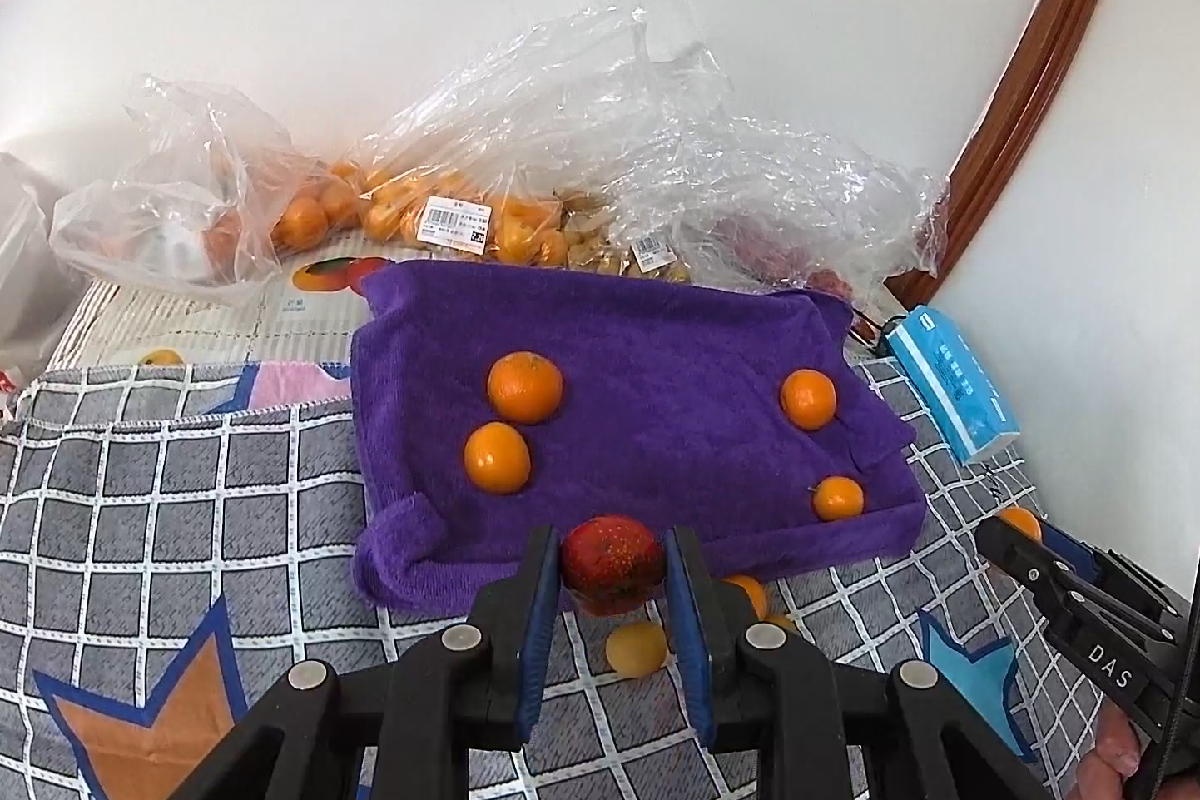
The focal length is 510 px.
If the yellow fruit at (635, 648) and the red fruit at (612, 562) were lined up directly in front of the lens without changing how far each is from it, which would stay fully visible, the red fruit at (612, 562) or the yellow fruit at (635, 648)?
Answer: The red fruit
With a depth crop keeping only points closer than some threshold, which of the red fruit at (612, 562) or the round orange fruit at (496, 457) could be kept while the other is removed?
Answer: The red fruit
